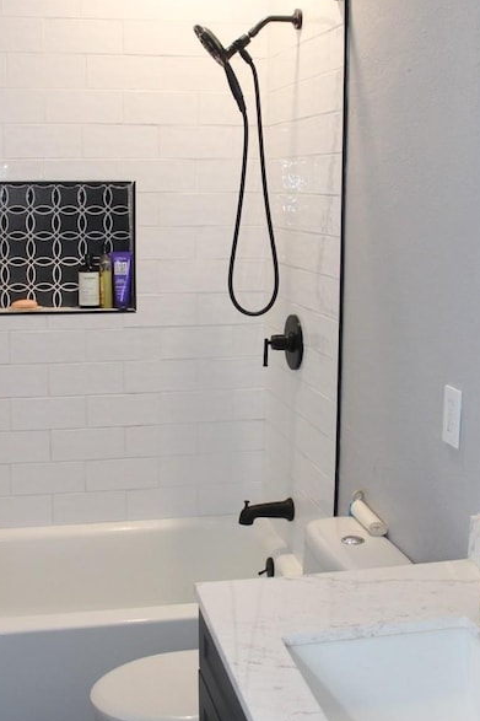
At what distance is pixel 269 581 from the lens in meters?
1.78

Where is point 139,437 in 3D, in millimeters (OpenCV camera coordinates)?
(-359, 274, 3498)

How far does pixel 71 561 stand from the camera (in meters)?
3.42

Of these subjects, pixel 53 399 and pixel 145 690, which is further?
pixel 53 399

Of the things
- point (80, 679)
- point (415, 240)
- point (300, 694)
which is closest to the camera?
point (300, 694)

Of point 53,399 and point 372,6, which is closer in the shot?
point 372,6

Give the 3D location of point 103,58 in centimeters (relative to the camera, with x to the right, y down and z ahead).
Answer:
(-46, -102, 326)

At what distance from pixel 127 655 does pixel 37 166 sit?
1.61m

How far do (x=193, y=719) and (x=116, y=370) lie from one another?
1487 mm

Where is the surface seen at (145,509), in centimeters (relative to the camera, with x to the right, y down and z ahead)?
(-34, 53, 354)

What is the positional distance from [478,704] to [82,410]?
2.13m

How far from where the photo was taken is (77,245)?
11.3ft

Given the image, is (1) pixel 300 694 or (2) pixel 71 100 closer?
(1) pixel 300 694

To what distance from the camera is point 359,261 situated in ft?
8.22

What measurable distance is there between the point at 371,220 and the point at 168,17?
132 centimetres

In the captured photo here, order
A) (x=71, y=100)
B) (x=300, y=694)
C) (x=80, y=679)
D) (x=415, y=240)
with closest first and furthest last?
(x=300, y=694) → (x=415, y=240) → (x=80, y=679) → (x=71, y=100)

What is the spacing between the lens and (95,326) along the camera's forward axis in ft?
11.2

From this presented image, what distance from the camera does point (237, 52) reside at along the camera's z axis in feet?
9.00

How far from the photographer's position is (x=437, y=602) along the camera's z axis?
5.51ft

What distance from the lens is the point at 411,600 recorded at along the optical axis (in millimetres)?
1688

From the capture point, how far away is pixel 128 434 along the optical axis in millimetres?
3484

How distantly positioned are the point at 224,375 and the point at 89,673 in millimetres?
1188

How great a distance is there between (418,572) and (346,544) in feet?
1.59
